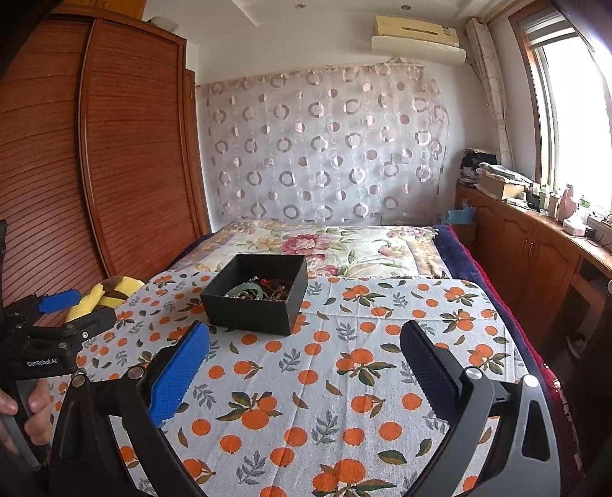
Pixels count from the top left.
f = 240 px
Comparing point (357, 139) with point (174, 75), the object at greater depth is point (357, 139).
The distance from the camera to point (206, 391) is 0.2m.
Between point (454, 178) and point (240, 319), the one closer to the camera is point (240, 319).
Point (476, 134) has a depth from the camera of 1.6m.
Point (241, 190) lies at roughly 2.2m from the camera.
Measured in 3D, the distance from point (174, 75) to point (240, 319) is 1.5m.
